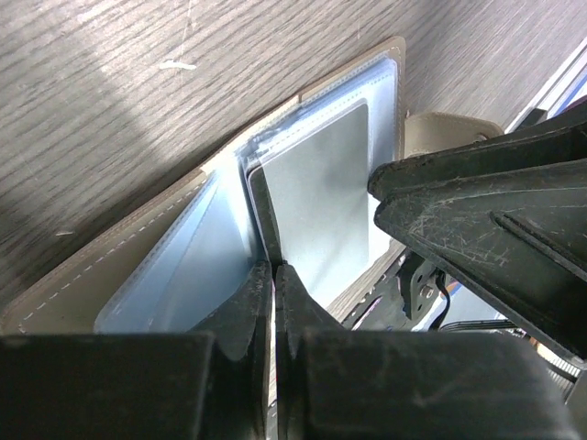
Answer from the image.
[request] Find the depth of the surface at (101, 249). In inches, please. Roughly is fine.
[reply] That's 4 in.
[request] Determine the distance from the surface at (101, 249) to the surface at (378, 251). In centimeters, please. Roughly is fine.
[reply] roughly 14 cm
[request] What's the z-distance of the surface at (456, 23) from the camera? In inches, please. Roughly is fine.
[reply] 7 in, roughly.
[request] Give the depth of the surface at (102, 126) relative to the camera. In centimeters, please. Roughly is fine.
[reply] Close to 9 cm.
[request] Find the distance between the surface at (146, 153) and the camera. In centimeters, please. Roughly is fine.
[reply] About 10 cm from the camera.
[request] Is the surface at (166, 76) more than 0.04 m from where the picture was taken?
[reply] Yes
